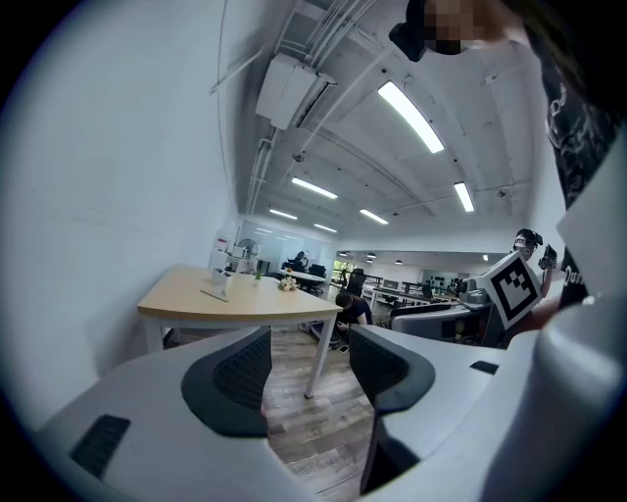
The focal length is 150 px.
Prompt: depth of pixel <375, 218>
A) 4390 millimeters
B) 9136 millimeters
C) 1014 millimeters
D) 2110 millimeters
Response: A)

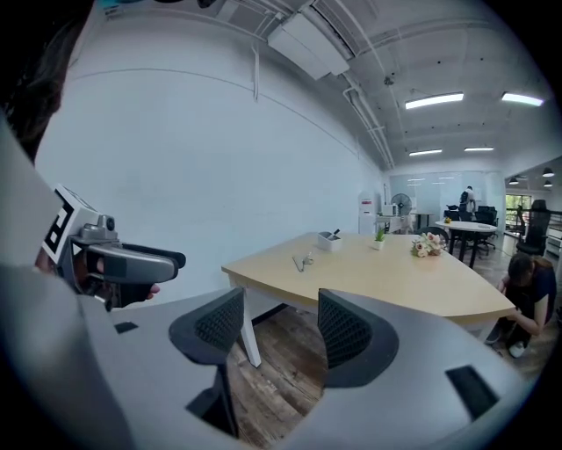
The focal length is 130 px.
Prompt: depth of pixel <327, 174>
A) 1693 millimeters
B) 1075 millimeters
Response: A)

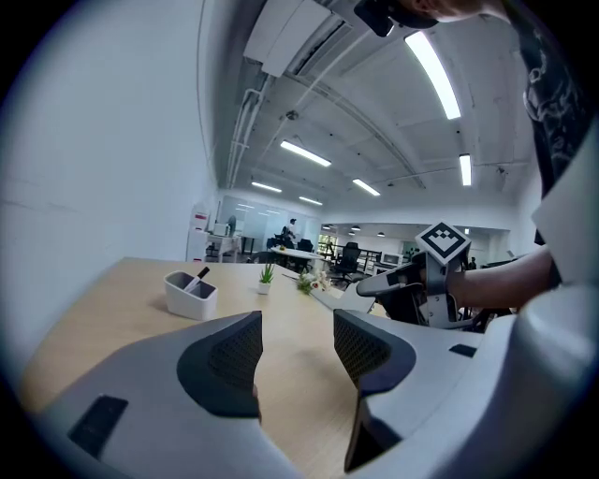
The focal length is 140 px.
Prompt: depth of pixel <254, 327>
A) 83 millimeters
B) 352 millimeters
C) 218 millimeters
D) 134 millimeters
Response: A)

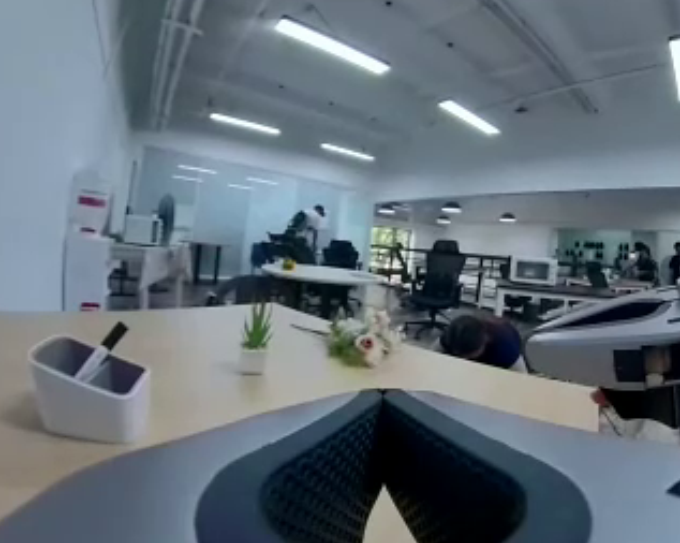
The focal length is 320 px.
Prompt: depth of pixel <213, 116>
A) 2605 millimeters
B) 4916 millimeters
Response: B)

